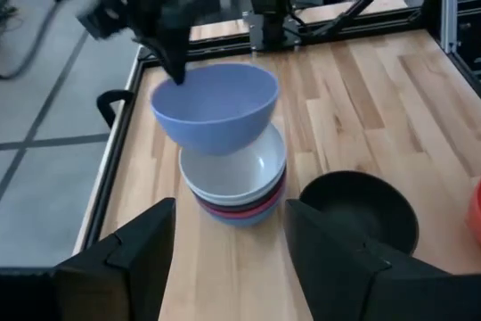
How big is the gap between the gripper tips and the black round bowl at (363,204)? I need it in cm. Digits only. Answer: 39.7
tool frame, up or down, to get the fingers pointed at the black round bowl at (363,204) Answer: down
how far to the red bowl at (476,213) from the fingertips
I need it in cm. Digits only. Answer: 42.1
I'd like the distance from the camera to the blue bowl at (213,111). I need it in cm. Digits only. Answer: 41.1
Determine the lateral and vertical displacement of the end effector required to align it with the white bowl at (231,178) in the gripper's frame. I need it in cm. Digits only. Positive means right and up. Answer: (2.4, -12.3)
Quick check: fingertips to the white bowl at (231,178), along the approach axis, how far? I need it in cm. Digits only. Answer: 32.3
